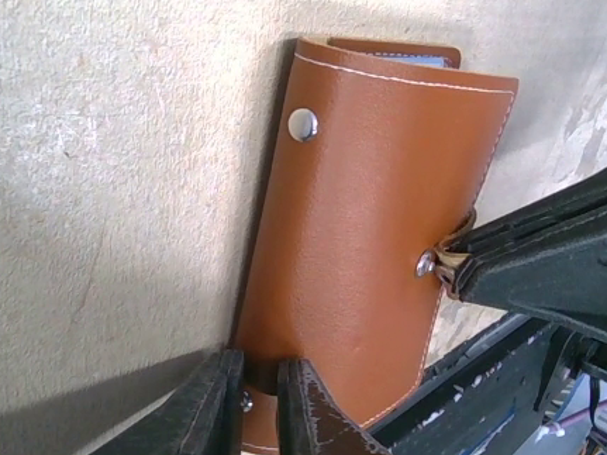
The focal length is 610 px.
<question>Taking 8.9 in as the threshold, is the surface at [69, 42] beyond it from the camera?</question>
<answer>No</answer>
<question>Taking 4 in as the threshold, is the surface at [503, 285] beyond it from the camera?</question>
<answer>Yes</answer>
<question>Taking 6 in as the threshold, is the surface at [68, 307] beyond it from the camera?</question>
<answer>No</answer>
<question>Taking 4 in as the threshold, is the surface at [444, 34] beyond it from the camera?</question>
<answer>Yes</answer>
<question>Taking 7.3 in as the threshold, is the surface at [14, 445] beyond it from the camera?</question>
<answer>No</answer>
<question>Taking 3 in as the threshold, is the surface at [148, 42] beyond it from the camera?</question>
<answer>Yes</answer>
